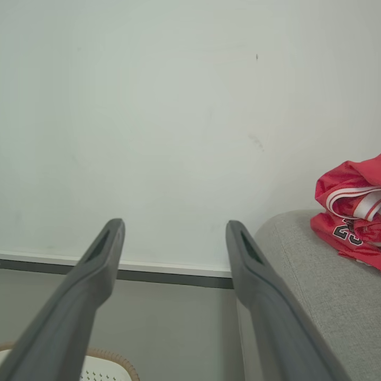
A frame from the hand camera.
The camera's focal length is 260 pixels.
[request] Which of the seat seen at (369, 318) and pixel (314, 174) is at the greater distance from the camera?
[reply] Pixel (314, 174).
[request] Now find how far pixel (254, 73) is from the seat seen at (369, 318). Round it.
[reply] ~46 centimeters.
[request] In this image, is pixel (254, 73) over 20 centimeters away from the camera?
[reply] Yes.
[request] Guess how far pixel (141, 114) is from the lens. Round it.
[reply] ~57 centimeters.
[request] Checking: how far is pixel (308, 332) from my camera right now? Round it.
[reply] ~6 centimeters.
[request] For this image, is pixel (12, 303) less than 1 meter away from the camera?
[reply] Yes.
